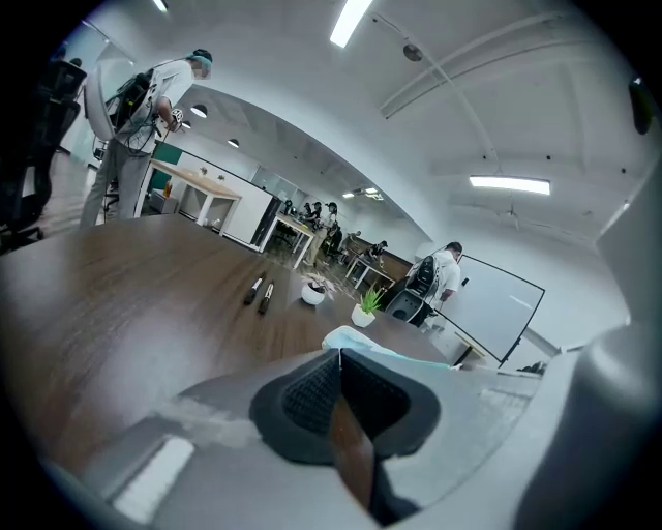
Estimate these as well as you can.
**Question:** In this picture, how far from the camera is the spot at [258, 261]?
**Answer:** 448 mm

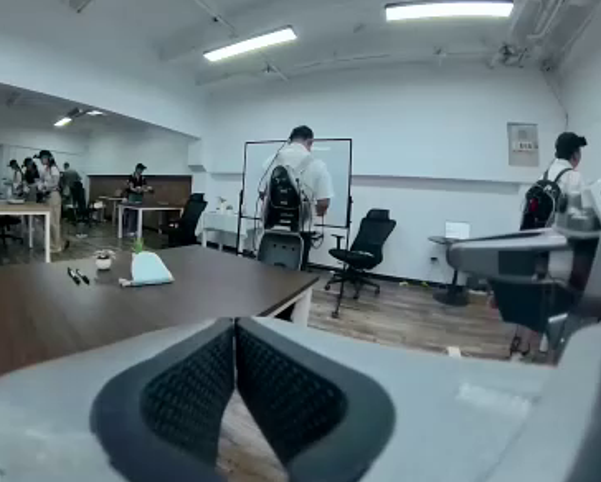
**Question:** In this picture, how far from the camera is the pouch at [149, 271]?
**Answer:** 796 mm

